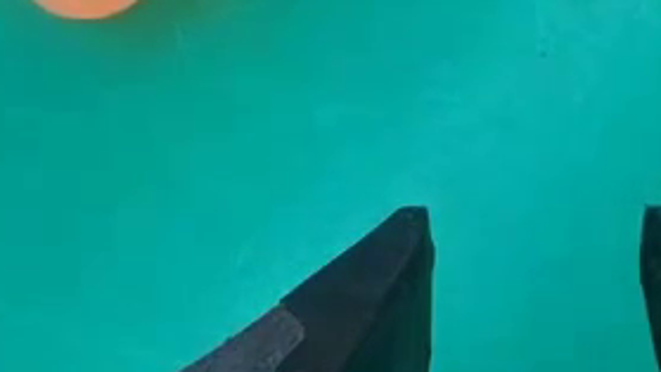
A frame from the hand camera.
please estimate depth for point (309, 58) around 236 mm
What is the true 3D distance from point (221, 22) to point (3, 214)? around 80 mm
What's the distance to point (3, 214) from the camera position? around 224 mm
